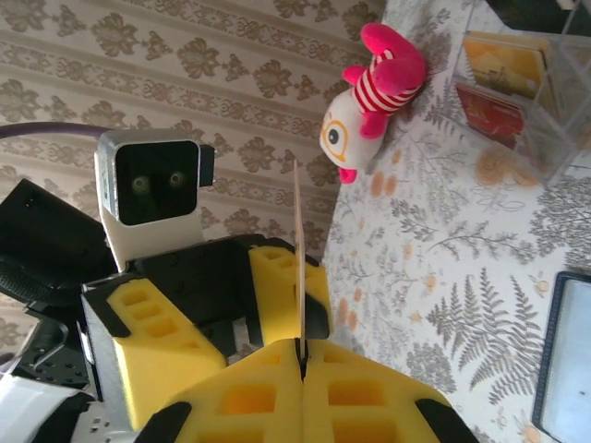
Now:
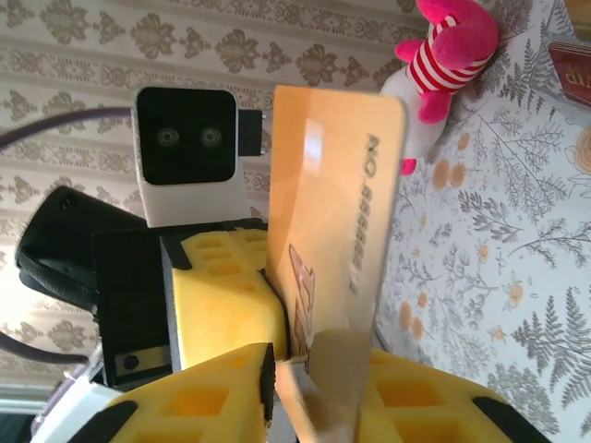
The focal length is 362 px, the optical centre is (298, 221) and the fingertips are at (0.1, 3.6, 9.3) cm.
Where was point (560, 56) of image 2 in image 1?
[463, 94]
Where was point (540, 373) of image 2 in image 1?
[445, 345]
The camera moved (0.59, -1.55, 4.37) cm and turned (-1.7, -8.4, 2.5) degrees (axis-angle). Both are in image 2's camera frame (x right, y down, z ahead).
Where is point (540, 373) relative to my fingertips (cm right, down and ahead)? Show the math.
In image 1: (445, 345)
Lens distortion: small
With the camera's turn undone = (445, 345) rotated by (1.7, 8.4, -2.5) degrees = (515, 334)
Parallax in y = 334 − 373 = -39 px
Pixels from centre = 334 − 221 = 113 px
Depth = (focal length × move down − pixels from centre × move ahead) / parallax = (362 × (-1.55) − 113 × 4.37) / (-39) = (-561.1 − 493.81) / (-39) = -1054.91 / (-39) = 27.0 cm
Right of the camera ≈ 18.4 cm
Down from the camera ≈ 11.5 cm
Offset = (right, down, depth) − fingertips = (18.4, 11.5, 27.0) − (0.1, 3.6, 9.3) = (18.3, 7.9, 17.7) cm
Between the fingers? no
